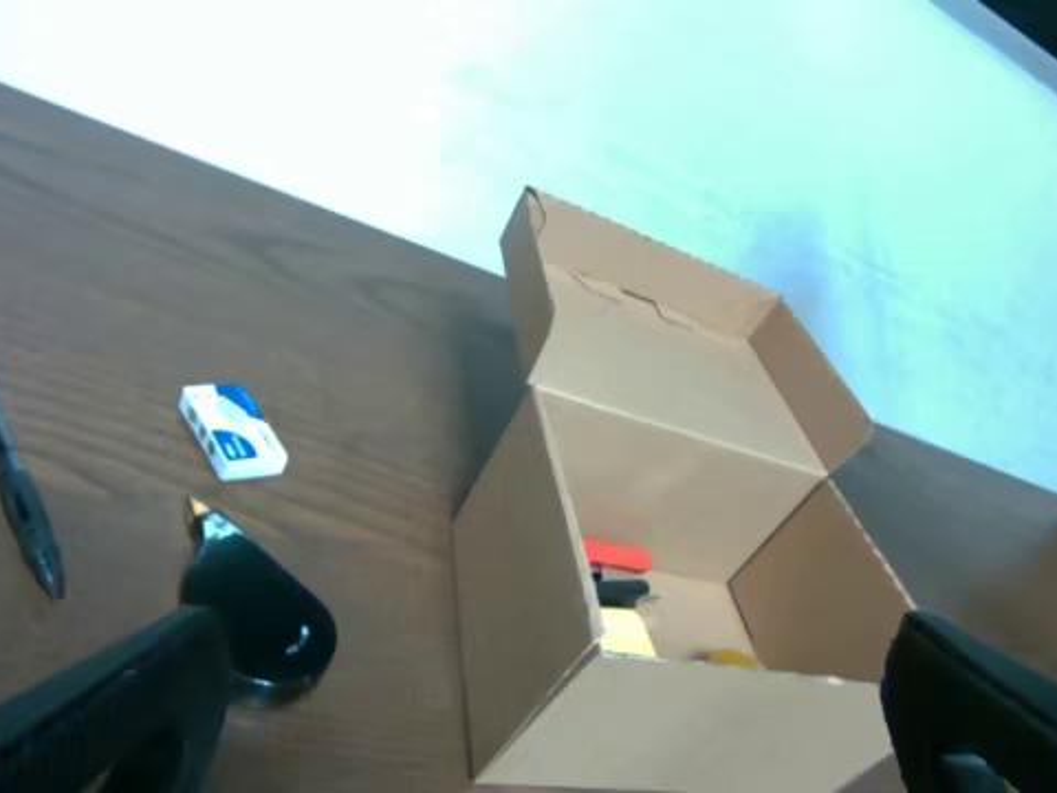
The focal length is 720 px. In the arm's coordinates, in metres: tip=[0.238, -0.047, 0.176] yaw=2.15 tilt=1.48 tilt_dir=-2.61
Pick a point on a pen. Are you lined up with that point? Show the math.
Pen: at (7, 476)
Going straight down, the gripper lands: below the picture
Offset right in the picture ≈ -0.142 m
Offset up in the picture ≈ 0.149 m
Picture right, in the arm's axes = (cos(yaw), sin(yaw)) = (cos(2.15), sin(2.15)) = (-0.547, 0.837)
Picture up, in the arm's axes = (-sin(yaw), cos(yaw)) = (-0.837, -0.547)
Move = offset right × picture right + offset up × picture up = -0.142 × (-0.547, 0.837) + 0.149 × (-0.837, -0.547) = (-0.047, -0.200) m
New position = tip + move = (0.238, -0.047) + (-0.047, -0.200) = (0.191, -0.247) m
Length of the move = √((-0.047)² + (-0.200)²) = 0.205 m
Lined up (within 0.02 m)? 0.205 ≥ 0.02, so no
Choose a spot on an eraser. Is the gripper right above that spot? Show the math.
Eraser: at (234, 432)
Going straight down, the gripper lands: below the picture
Offset right in the picture ≈ -0.080 m
Offset up in the picture ≈ 0.209 m
Picture right, in the arm's axes = (cos(yaw), sin(yaw)) = (cos(2.15), sin(2.15)) = (-0.547, 0.837)
Picture up, in the arm's axes = (-sin(yaw), cos(yaw)) = (-0.837, -0.547)
Move = offset right × picture right + offset up × picture up = -0.080 × (-0.547, 0.837) + 0.209 × (-0.837, -0.547) = (-0.131, -0.181) m
New position = tip + move = (0.238, -0.047) + (-0.131, -0.181) = (0.107, -0.228) m
Length of the move = √((-0.131)² + (-0.181)²) = 0.223 m
Lined up (within 0.02 m)? 0.223 ≥ 0.02, so no
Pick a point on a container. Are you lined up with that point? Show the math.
Container: at (547, 551)
Going straight down, the gripper lands: below the picture
Offset right in the picture ≈ 0.053 m
Offset up in the picture ≈ 0.137 m
Picture right, in the arm's axes = (cos(yaw), sin(yaw)) = (cos(2.15), sin(2.15)) = (-0.547, 0.837)
Picture up, in the arm's axes = (-sin(yaw), cos(yaw)) = (-0.837, -0.547)
Move = offset right × picture right + offset up × picture up = 0.053 × (-0.547, 0.837) + 0.137 × (-0.837, -0.547) = (-0.144, -0.031) m
New position = tip + move = (0.238, -0.047) + (-0.144, -0.031) = (0.094, -0.078) m
Length of the move = √((-0.144)² + (-0.031)²) = 0.147 m
Lined up (within 0.02 m)? 0.147 ≥ 0.02, so no
